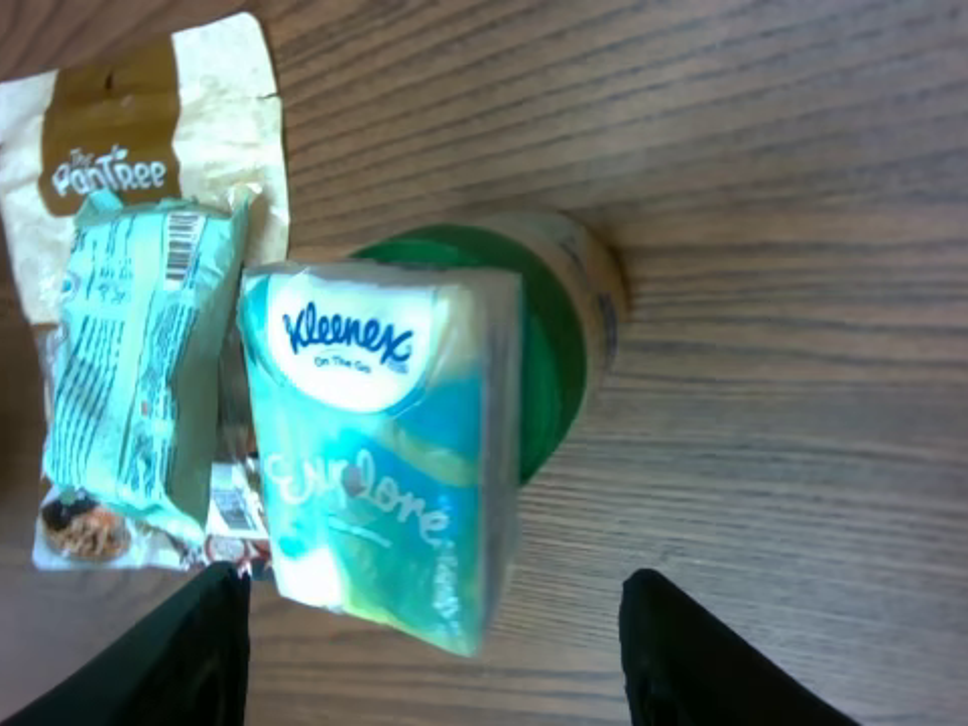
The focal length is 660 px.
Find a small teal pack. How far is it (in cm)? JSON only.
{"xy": [380, 341], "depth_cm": 11.9}
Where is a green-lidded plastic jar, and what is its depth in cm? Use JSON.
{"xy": [531, 243], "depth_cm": 15.7}
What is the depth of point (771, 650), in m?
0.221
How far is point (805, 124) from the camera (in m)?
0.175
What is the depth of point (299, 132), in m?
0.239
